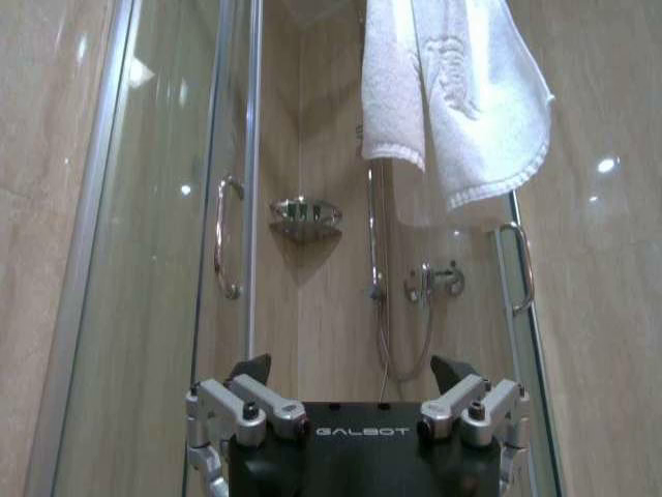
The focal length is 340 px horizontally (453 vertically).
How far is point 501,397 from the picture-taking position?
0.14 m

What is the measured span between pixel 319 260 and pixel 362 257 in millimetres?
195

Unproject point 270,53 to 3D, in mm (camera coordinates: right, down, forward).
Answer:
(-283, -646, 1409)

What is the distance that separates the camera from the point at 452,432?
128 millimetres

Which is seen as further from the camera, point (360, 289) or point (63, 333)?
point (360, 289)

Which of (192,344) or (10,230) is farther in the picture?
(10,230)

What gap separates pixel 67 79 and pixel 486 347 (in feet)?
3.85

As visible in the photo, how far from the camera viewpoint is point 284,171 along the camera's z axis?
1.41 meters

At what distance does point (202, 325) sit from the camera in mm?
491

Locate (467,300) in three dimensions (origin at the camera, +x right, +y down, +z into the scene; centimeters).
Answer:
(40.7, 10.1, 106.2)

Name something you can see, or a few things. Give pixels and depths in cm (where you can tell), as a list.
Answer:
- hanging towel [450,87]: 48.9 cm
- shower door [167,250]

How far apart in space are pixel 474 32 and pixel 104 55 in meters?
0.82

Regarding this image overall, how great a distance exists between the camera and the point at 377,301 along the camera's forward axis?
3.974 ft

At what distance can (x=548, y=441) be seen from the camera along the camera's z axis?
0.61 m

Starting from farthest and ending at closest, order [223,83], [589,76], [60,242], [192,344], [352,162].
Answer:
[352,162] > [589,76] > [60,242] > [223,83] > [192,344]

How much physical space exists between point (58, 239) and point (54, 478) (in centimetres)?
33.5

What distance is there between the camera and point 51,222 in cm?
66.4

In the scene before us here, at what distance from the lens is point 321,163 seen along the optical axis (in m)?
1.44
